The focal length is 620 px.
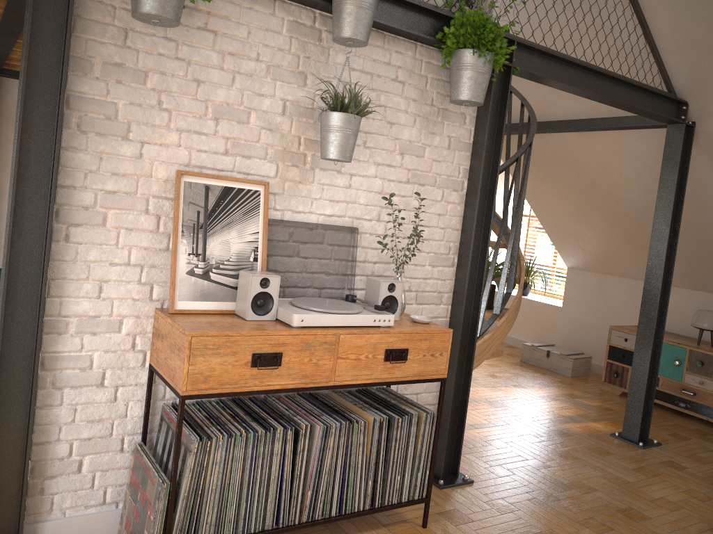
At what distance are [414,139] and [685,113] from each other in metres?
2.38

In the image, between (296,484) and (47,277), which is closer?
(47,277)

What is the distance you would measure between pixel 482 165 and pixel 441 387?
1230 mm

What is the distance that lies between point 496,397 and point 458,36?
3.34m

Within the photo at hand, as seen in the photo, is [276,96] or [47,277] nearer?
[47,277]

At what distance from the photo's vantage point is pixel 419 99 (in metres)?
3.20

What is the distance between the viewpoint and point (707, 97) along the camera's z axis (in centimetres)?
424

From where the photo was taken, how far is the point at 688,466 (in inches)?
165

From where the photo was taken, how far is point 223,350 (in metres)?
2.27

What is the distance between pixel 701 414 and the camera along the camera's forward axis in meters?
5.22

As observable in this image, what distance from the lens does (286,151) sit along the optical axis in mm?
2817

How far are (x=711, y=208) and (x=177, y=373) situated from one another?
14.9 ft

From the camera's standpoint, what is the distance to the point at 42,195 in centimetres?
226

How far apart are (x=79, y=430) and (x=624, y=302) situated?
566 centimetres

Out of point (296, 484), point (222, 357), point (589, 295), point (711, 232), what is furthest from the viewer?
point (589, 295)

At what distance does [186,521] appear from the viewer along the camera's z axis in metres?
2.28

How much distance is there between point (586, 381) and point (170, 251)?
5.05m

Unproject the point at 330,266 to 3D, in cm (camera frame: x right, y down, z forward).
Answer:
(-13, 13, 298)

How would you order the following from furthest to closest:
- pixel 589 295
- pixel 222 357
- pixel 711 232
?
pixel 589 295 → pixel 711 232 → pixel 222 357

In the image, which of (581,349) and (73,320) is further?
(581,349)

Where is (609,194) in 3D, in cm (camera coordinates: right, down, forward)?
(233, -43, 568)

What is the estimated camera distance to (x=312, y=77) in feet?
9.35

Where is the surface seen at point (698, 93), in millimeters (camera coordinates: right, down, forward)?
(2359, -1019, 4262)
